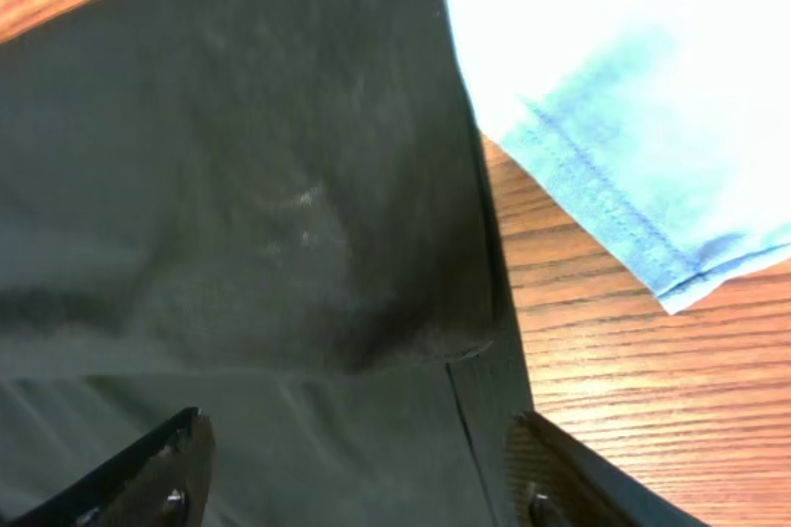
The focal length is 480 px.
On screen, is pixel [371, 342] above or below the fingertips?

above

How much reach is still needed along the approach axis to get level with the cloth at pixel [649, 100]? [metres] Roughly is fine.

0.07

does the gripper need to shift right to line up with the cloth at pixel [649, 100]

yes

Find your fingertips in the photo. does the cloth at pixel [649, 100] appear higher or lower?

higher

